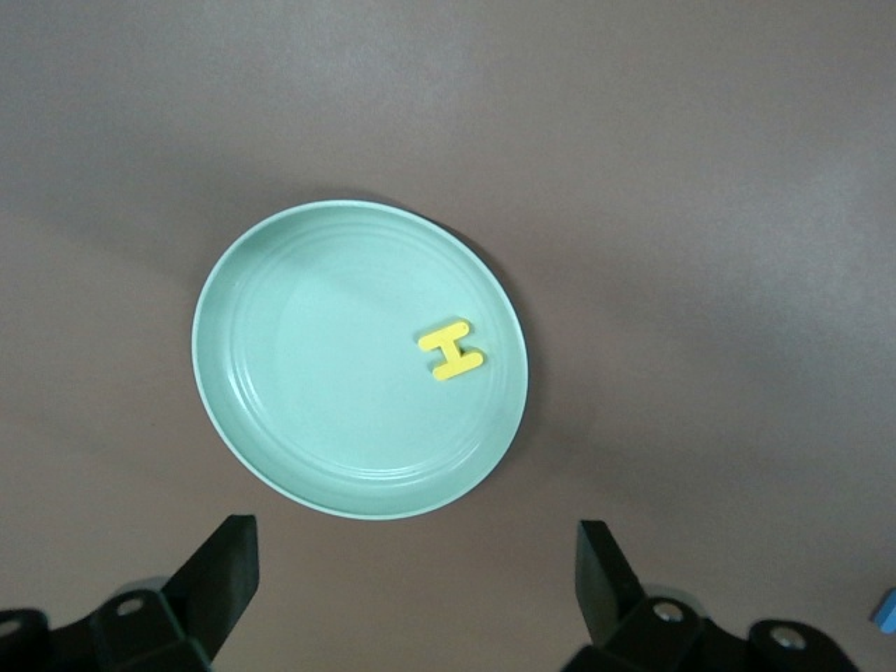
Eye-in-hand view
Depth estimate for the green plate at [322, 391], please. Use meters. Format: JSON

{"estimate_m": 0.347}

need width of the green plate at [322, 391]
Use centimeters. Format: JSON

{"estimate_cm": 19.7}

